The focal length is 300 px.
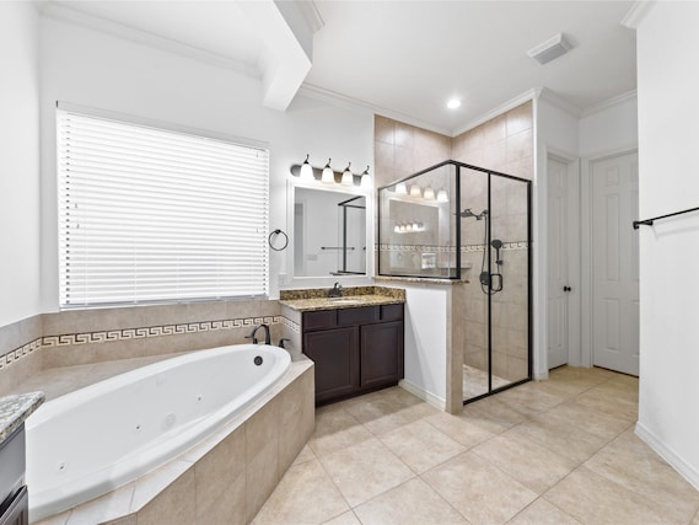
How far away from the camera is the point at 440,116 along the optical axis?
3.43m

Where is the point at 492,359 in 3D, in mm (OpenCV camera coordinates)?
(1341, 913, 2847)

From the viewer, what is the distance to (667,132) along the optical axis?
5.80 feet

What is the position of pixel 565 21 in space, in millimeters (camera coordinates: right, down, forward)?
(1495, -1663, 2088)

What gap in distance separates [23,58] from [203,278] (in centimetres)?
161

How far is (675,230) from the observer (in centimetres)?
170

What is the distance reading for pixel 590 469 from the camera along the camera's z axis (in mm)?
1677

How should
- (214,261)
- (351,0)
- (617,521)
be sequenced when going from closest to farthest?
(617,521) → (351,0) → (214,261)

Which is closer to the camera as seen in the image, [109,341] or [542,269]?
[109,341]

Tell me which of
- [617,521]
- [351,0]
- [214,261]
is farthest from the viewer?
[214,261]

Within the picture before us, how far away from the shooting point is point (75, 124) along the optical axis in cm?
203

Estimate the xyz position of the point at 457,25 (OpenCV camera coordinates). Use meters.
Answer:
(0.76, -1.66, 2.12)

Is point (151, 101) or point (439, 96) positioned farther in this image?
point (439, 96)

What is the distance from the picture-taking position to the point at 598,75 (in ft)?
8.73

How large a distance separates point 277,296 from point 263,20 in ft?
6.36

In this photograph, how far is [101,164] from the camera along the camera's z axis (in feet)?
6.90

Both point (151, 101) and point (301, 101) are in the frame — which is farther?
point (301, 101)

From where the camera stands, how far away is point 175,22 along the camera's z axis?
2.11 m

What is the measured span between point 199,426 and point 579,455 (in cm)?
211

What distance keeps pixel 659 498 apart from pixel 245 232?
2.98 metres

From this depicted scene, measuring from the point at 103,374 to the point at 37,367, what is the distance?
0.43m

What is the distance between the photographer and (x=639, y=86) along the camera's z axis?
2.02m

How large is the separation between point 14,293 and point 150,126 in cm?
133
